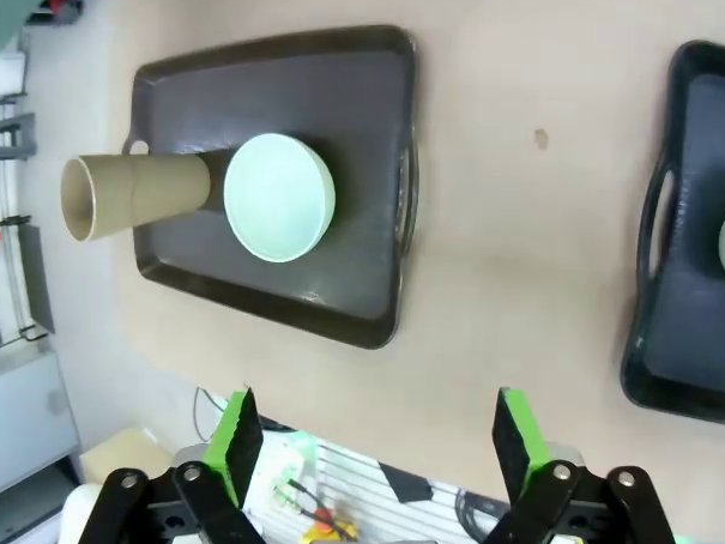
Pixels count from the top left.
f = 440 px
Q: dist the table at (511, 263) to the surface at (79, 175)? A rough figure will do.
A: Best guess: 42 centimeters.
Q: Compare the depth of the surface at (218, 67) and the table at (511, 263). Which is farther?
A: That's the surface at (218, 67).
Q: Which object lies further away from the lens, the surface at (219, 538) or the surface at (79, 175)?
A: The surface at (79, 175) is further.
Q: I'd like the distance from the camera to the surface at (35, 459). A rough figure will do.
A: About 288 centimeters.
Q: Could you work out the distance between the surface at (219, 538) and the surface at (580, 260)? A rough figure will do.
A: Around 32 centimeters.
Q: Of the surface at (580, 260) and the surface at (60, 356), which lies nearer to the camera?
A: Should be the surface at (580, 260).
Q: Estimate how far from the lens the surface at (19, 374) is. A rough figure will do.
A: Maybe 278 centimeters.
